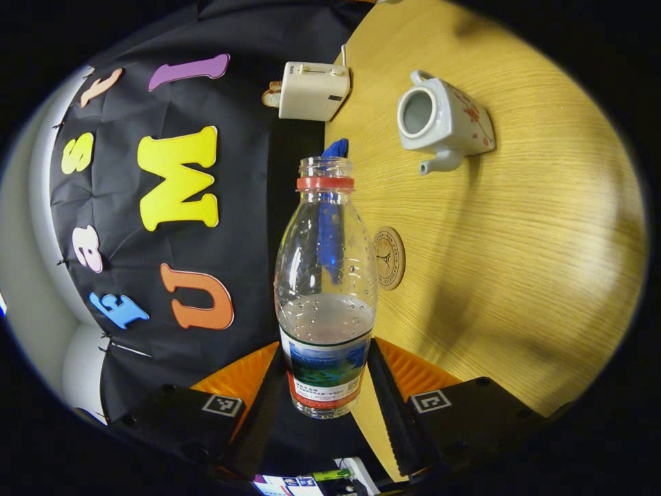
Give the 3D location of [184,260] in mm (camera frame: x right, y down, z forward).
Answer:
(-481, 42, 612)

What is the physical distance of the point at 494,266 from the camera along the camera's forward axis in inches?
5.67

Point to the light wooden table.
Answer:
[529,275]

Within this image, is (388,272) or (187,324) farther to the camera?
(187,324)

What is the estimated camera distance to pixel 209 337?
28.27 inches

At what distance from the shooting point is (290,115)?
0.478 metres

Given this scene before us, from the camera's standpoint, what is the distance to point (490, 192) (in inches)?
5.61

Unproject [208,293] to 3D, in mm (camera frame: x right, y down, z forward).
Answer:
(-423, 175, 663)

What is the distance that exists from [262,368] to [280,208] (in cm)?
57.2

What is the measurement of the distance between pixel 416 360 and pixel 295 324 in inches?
2.86

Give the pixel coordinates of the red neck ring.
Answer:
[326,184]

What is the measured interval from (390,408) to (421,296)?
0.631 feet

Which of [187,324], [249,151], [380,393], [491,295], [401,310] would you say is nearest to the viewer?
[380,393]

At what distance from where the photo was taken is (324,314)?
0.320 feet

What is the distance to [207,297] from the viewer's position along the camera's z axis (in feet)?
2.193

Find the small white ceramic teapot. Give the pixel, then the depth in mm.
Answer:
(444,122), 100 mm

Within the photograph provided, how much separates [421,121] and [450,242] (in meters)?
0.132

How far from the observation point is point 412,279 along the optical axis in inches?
10.34

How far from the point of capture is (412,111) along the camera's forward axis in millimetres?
134

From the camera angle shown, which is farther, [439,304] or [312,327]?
[439,304]
